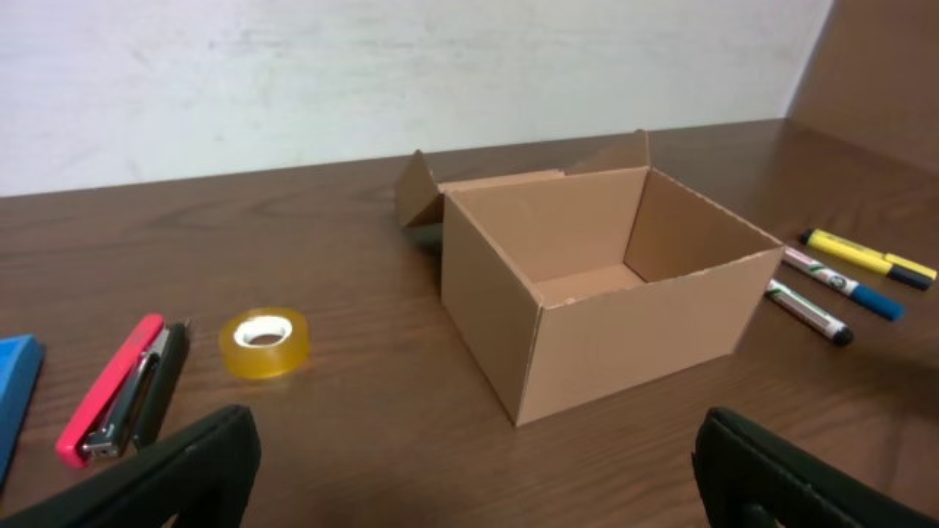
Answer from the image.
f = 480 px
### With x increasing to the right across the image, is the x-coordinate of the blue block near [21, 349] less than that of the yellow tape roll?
yes

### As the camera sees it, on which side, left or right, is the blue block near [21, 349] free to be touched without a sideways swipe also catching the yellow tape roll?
left

